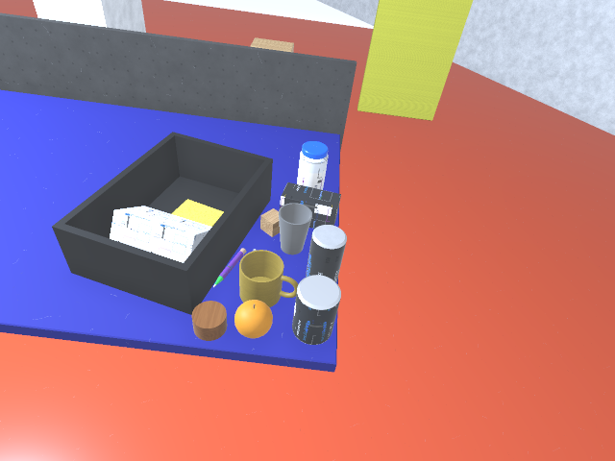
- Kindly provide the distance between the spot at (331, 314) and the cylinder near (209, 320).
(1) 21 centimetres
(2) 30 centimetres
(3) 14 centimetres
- 1
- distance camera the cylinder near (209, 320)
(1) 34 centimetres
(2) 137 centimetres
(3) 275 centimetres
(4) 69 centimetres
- 4
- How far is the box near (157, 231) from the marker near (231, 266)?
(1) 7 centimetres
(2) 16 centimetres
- 2
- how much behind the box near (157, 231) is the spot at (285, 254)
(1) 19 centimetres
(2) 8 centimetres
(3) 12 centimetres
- 3
